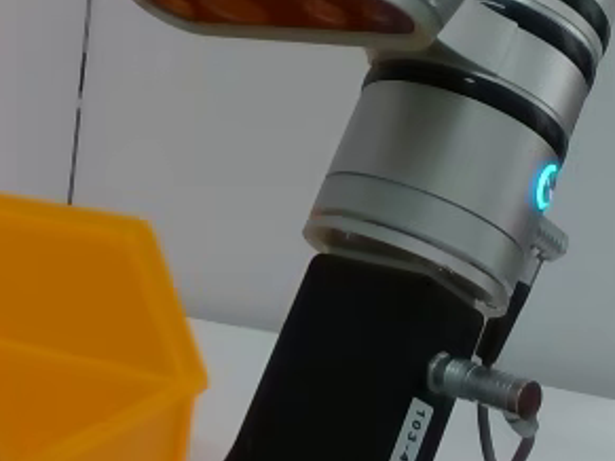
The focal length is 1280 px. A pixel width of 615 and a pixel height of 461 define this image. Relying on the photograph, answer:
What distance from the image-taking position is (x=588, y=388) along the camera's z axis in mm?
827

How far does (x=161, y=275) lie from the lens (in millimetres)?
526

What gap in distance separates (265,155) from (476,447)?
0.922 feet

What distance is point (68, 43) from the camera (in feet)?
2.884

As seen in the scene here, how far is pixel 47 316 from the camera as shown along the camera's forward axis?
535 millimetres

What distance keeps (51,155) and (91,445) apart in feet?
1.547

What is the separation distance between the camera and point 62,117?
0.891 meters

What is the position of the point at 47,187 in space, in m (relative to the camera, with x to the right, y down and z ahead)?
(-0.177, -0.030, 0.888)

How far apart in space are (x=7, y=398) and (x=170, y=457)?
76mm

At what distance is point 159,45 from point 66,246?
372 mm

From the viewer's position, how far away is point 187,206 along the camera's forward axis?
885 mm

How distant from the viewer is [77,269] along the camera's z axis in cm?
52.8

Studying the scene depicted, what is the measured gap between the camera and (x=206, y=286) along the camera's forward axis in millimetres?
888

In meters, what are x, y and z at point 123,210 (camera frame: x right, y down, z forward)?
(-0.127, -0.014, 0.898)

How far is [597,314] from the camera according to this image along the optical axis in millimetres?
821

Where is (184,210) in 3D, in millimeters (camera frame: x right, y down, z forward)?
(-84, -14, 885)
